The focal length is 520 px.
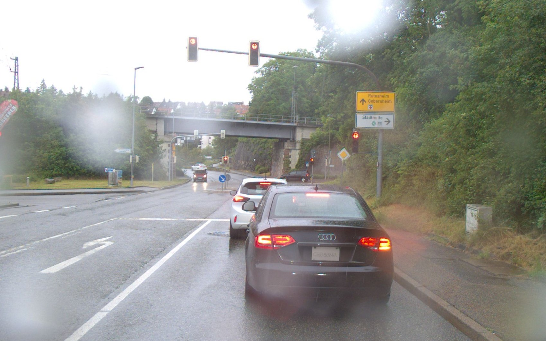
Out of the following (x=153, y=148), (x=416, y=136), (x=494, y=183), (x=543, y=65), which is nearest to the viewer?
(x=543, y=65)

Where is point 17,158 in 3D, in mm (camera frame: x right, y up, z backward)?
(-28071, 1256, -57157)

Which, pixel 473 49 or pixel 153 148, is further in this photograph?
pixel 153 148

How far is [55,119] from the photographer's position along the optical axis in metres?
63.9

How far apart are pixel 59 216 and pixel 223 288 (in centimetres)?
1432

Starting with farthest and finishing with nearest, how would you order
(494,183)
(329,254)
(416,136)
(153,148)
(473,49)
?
(153,148)
(416,136)
(473,49)
(494,183)
(329,254)

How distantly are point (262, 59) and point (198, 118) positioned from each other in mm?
57324

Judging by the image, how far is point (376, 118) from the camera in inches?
836

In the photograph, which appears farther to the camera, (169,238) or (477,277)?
(169,238)

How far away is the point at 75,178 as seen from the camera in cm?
5968

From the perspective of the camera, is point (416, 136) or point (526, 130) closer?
point (526, 130)

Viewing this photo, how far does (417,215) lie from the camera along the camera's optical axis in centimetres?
1638

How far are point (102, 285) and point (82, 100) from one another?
66855 millimetres

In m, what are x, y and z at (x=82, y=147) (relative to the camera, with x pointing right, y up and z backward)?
(-22.01, 2.58, -59.92)

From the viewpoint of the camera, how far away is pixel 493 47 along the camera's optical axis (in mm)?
13498

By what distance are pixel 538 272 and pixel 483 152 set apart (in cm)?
520

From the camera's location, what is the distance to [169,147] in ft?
252

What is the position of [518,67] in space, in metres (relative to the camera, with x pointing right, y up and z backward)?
(5.98, 2.38, -12.56)

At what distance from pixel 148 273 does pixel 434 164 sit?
37.5 feet

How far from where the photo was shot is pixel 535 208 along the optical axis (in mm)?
10421

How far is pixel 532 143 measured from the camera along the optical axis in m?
10.4

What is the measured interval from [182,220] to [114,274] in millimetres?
9281

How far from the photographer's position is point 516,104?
36.5ft
